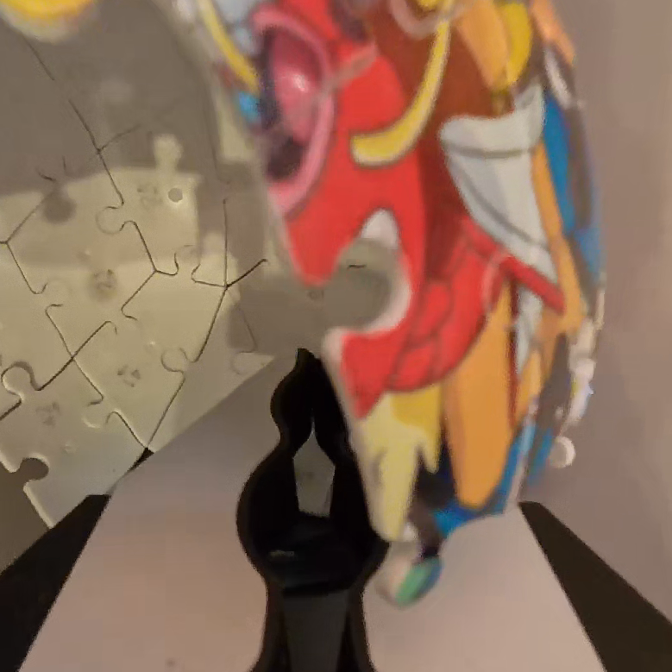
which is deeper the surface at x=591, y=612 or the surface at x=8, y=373 The surface at x=8, y=373
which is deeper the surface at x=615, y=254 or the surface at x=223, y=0 The surface at x=615, y=254
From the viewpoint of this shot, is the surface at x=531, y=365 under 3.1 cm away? No
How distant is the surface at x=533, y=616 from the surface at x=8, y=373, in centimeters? Approx. 10.6 cm
